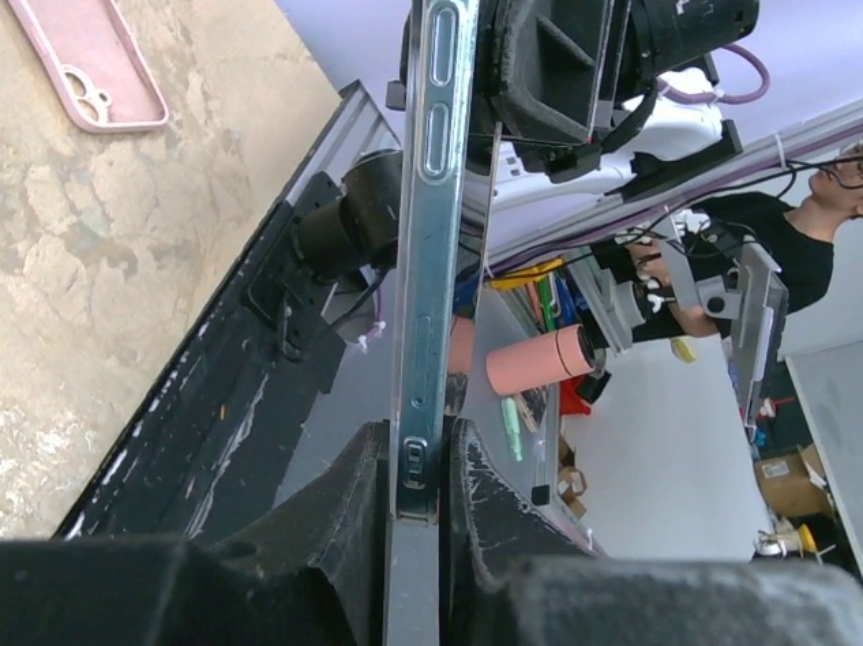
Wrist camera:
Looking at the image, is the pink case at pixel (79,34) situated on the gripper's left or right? left
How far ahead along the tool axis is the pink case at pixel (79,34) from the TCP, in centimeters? 33.5
